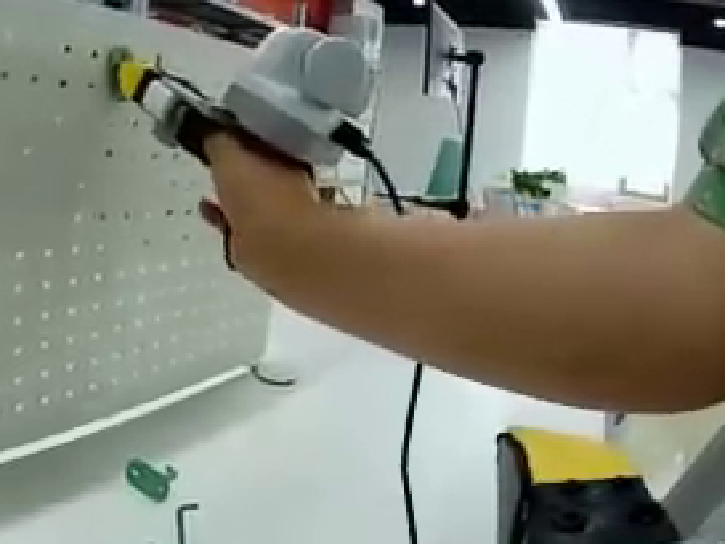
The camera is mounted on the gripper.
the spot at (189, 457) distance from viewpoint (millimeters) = 463
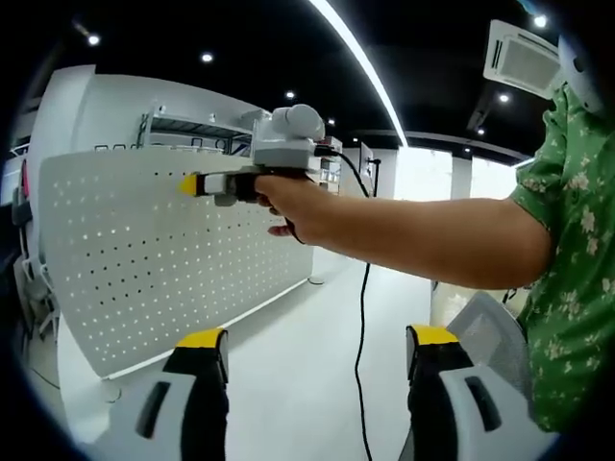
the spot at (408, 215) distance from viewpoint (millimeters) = 169
